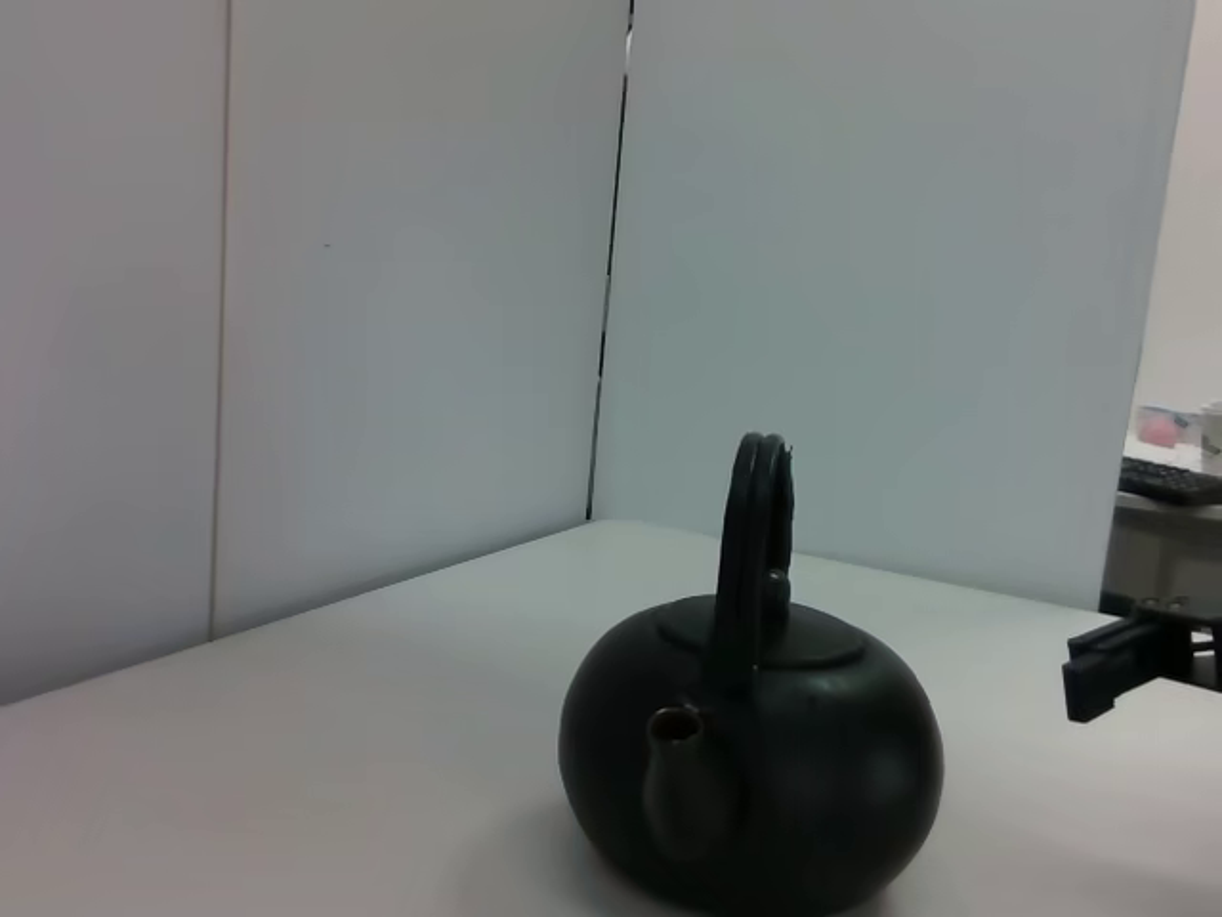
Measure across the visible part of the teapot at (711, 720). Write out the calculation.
Real size: about 11.7 cm
Edge pixels: (570, 800), (867, 634)
Apparent size = sqrt((867 - 570)^2 + (800 - 634)^2) = 340 px
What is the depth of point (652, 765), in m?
0.323
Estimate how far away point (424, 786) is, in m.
0.465
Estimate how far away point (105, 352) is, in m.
0.540
